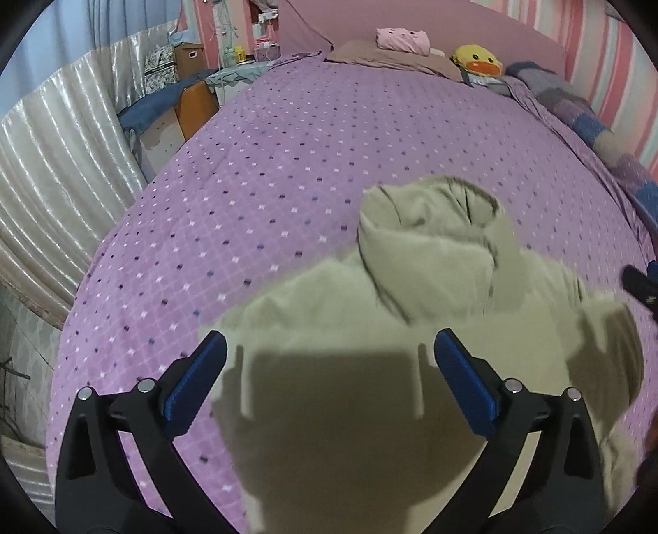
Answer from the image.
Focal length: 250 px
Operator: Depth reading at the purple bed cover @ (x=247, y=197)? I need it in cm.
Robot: 37.7
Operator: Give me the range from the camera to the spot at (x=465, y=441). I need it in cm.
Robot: 15.8
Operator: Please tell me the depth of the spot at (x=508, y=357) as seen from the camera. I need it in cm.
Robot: 19.7
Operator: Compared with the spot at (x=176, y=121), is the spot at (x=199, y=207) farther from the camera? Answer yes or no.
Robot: No
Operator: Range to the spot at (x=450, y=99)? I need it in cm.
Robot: 69.5
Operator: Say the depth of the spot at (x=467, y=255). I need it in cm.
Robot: 22.9
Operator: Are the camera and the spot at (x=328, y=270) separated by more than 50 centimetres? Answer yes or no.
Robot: No
